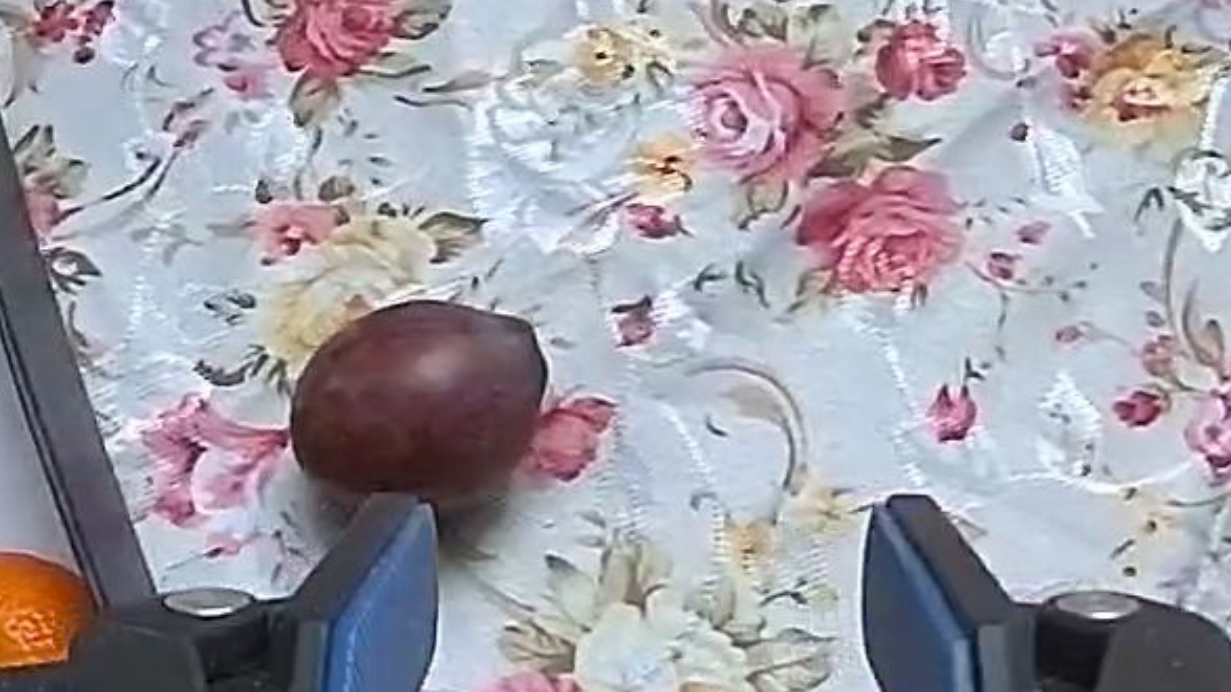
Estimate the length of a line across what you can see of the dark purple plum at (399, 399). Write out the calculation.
Physical size ≈ 3.9 cm
Edge pixels: (297, 380), (540, 425)
Apparent size = sqrt((540 - 297)^2 + (425 - 380)^2) = 247 px
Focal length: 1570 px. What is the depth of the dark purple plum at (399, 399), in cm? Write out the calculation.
Depth = focal length * physical size / apparent size = 1570 * 3.9 / 247 = 24.8 cm
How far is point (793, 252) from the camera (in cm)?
27.0
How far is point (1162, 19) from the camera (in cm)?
28.6
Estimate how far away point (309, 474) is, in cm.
24.2
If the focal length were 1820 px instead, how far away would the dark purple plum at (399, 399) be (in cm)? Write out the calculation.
Depth = focal length * physical size / apparent size = 1820 * 3.9 / 247 = 28.7 cm
